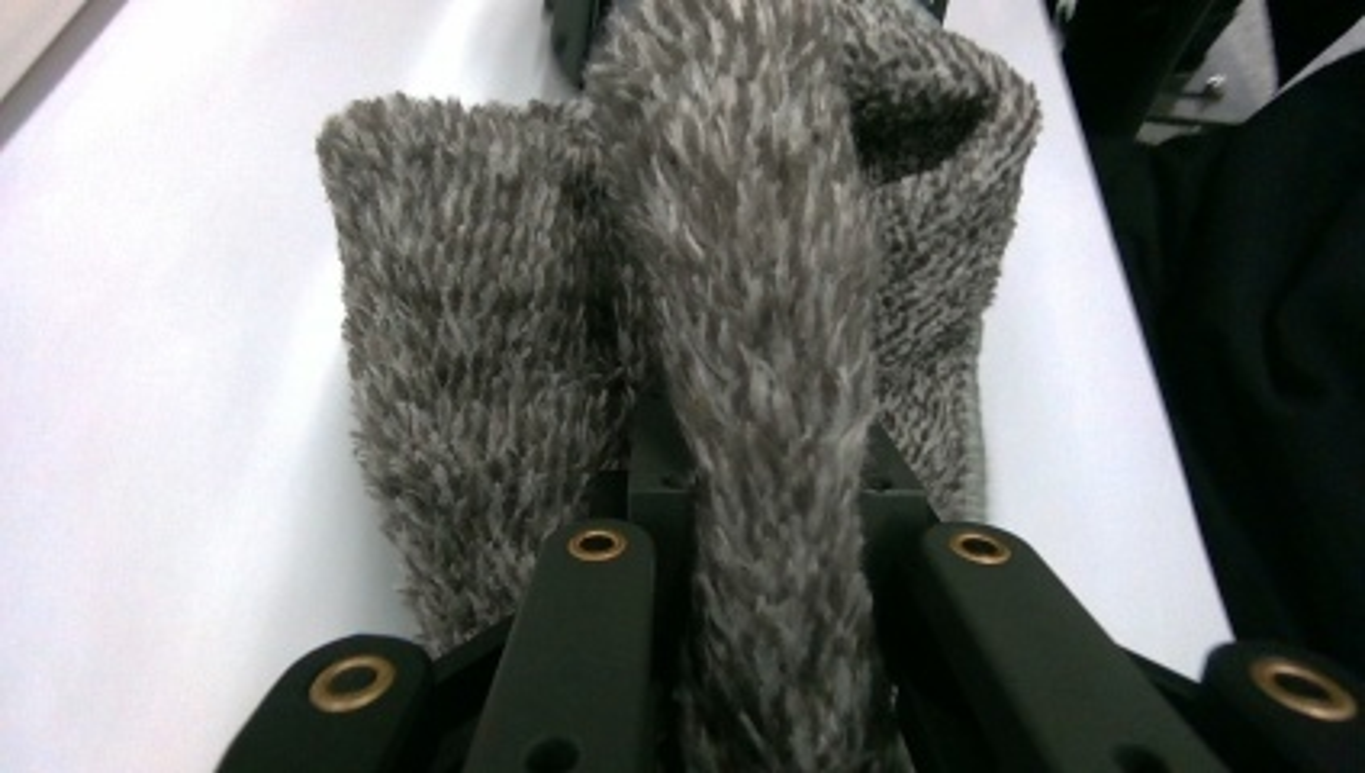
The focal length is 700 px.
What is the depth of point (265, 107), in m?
0.18
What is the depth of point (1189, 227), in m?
0.27
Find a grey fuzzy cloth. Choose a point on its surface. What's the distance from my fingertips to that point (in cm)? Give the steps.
Where the fingertips would meet: pixel (742, 433), depth ~ 11.4 cm
Grey fuzzy cloth: pixel (719, 233), depth ~ 7.5 cm
Ahead = object depth - fingertip depth = 7.5 - 11.4 = -3.9 cm
Right of the fingertips ~ -0.6 cm
Down from the fingertips ~ -2.4 cm
Straight-line distance = sqrt(ahead**2 + right**2 + down**2) = sqrt((-3.9)**2 + (-0.6)**2 + (-2.4)**2) = 4.6 cm
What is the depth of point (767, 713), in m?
0.07
